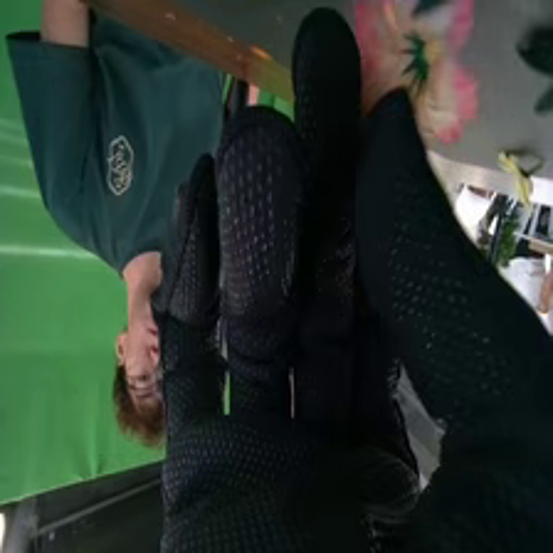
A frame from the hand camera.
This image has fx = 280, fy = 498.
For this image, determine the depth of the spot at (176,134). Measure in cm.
Somewhere near 69.2 cm.

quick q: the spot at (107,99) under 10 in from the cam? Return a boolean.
false

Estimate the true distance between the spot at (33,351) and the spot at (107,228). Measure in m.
It's about 0.694 m.

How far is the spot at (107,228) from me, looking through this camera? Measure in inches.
The spot at (107,228) sits about 27.5 in away.

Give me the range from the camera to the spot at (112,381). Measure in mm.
Depth: 1266 mm.

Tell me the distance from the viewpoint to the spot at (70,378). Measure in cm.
117.0 cm.

